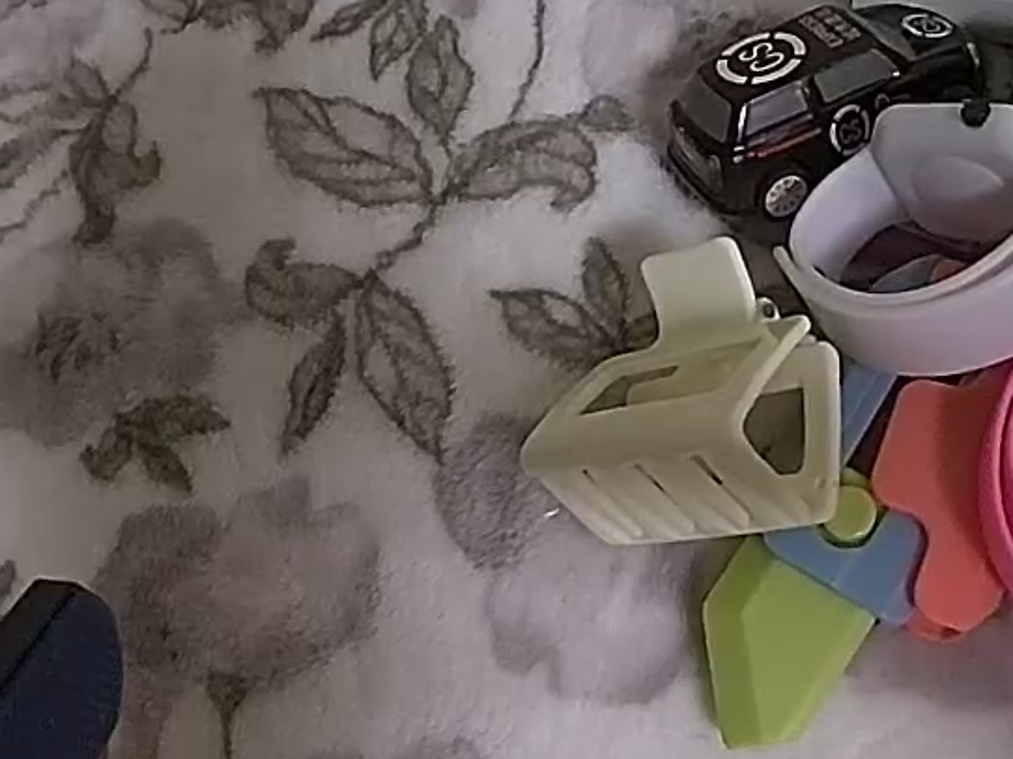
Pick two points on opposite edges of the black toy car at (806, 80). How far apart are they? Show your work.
Actual span ≈ 3.1 cm
Edges: (770, 26), (851, 149)
Span in pixels = √((851 − 770)² + (149 − 26)²) = 147 px
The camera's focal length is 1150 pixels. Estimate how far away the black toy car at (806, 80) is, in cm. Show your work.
Distance from the camera = focal length × actual span ÷ span in pixels = 1150 × 3.1 ÷ 147 = 24.3 cm
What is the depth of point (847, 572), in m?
0.198
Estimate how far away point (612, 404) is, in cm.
21.0
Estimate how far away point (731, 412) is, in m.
0.182
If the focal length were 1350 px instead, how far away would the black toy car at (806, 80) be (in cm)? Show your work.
Distance from the camera = focal length × actual span ÷ span in pixels = 1350 × 3.1 ÷ 147 = 28.5 cm
